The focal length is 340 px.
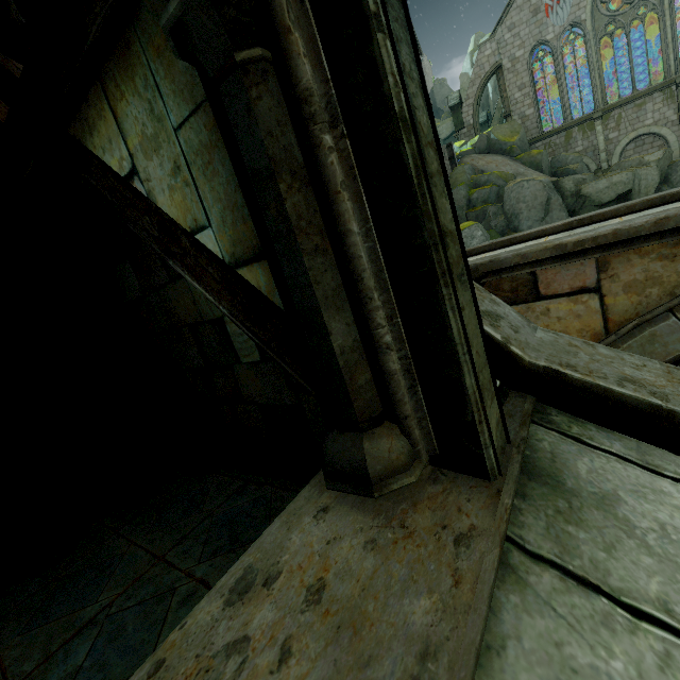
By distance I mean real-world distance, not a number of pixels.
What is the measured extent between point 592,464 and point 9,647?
11.6 ft

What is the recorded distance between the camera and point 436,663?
762mm

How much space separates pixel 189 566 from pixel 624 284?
598cm

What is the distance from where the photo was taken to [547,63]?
37.2m

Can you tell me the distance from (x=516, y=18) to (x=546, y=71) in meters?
17.9

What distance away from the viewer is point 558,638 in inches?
33.9

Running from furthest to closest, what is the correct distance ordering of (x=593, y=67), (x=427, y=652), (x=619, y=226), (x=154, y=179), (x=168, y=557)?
(x=593, y=67) > (x=619, y=226) > (x=168, y=557) > (x=154, y=179) > (x=427, y=652)

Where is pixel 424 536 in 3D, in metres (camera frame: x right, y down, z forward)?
(0.26, 0.61, 1.06)

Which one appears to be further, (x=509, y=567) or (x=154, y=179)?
(x=154, y=179)

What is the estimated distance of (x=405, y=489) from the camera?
1.26m

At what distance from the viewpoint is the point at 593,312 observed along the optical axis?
502cm

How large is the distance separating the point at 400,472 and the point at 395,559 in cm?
26

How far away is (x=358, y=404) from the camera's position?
122 centimetres

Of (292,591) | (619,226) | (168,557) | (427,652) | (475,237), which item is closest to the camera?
(427,652)

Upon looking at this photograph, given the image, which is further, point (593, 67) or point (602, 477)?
point (593, 67)

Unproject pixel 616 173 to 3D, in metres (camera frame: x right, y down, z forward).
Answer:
(15.01, -9.02, 18.44)

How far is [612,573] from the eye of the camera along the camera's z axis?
3.34ft

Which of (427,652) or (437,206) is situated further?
(437,206)

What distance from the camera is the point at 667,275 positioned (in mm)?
4438

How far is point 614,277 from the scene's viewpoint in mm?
4742

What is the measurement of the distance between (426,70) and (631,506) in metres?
83.2

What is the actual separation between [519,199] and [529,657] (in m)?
23.6

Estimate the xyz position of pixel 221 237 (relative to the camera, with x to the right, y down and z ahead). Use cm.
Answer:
(-56, -49, 161)
